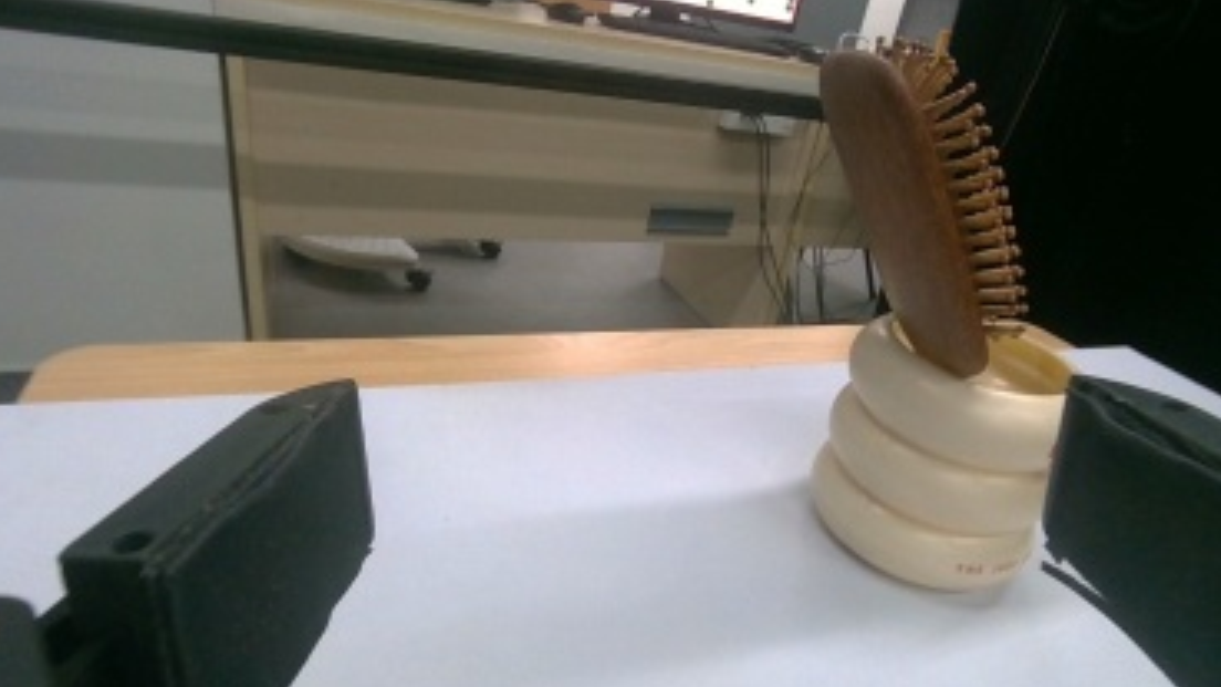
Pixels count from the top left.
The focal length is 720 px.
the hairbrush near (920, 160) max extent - 4.8 inches
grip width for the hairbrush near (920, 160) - 1.8 inches
